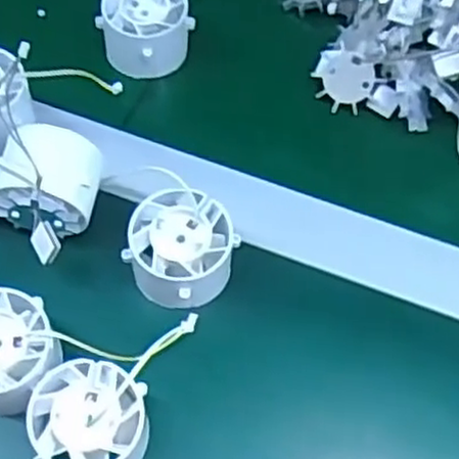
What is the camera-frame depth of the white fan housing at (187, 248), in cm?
37.4
